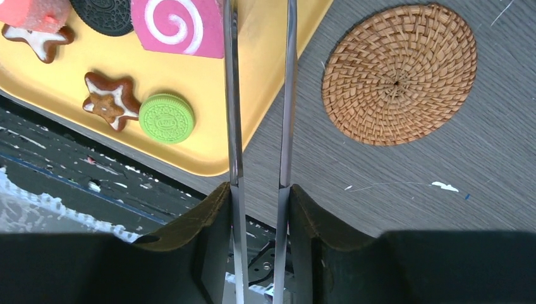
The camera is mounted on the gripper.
Would shifting the gripper to the right, as the camera sees it, shrink its sideways misalignment with the black round cookie at x=105, y=14?
=> no
Pushing the coaster at x=401, y=74 leftward: does that bring it nearer the image centre?
=> yes
If the right half of the photo were blacked out, could you still see the coaster at x=401, y=74?
=> no
